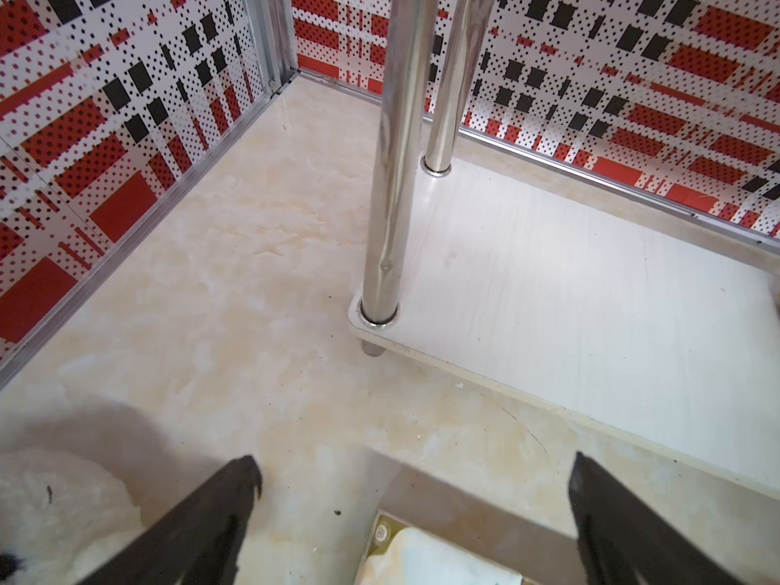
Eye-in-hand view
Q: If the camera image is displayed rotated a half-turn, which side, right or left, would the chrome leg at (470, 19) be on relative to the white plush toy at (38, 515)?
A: left
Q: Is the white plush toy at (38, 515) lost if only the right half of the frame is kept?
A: yes
